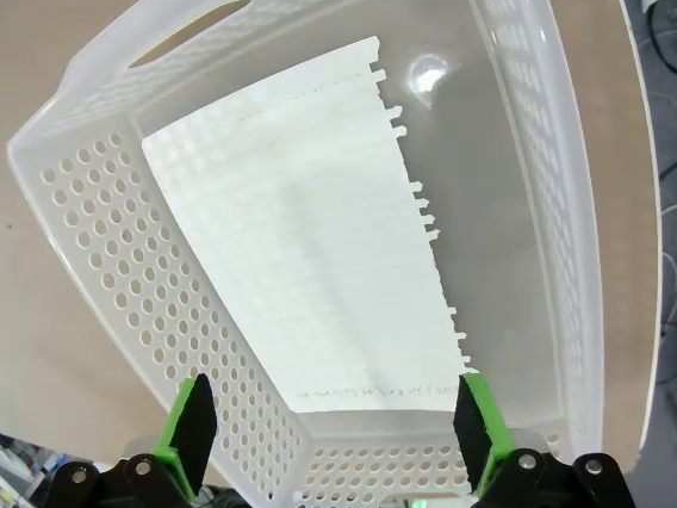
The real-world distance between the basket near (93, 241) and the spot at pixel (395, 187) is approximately 0.147 m.
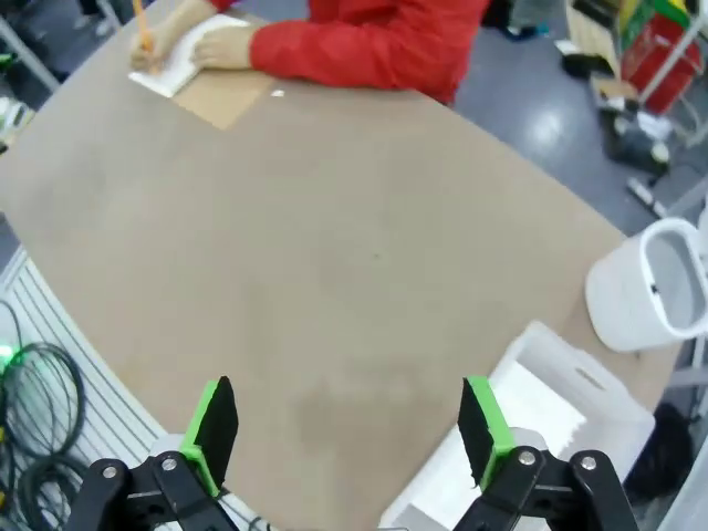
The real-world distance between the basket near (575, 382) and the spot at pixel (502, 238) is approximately 0.207 m.
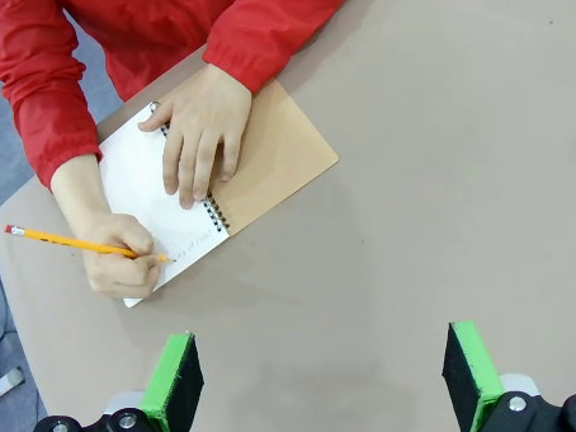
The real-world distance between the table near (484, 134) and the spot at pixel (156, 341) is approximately 0.401 m.
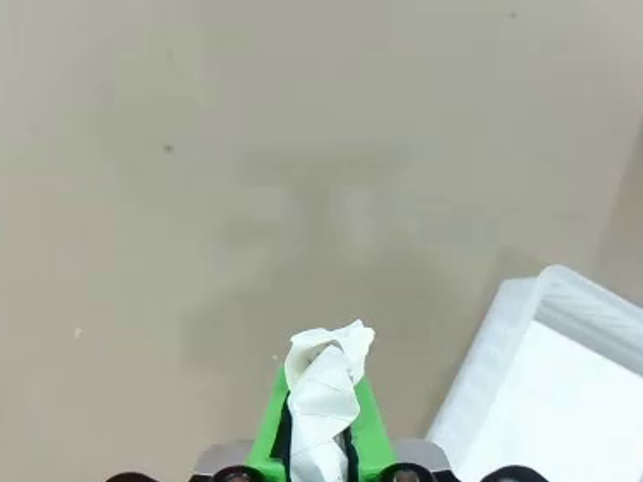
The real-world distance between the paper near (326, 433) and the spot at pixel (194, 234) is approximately 0.223 m.
